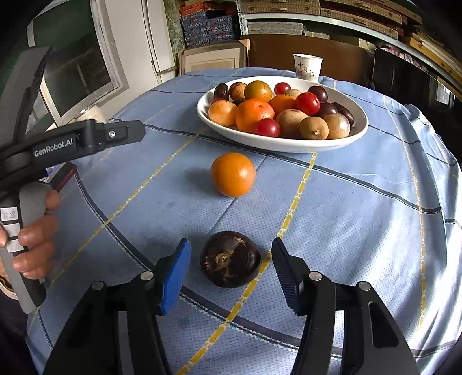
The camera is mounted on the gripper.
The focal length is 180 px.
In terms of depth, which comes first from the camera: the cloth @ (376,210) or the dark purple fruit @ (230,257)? The dark purple fruit is in front.
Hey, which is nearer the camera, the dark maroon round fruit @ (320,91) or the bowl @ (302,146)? The bowl is in front.
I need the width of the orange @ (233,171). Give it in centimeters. Close to 3.6 cm.
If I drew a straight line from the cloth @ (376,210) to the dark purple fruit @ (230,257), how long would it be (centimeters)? The distance is about 14.9 cm.
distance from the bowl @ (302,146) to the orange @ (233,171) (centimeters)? Close to 7.1 cm.
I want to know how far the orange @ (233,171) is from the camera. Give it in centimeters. 14.0 cm or so.
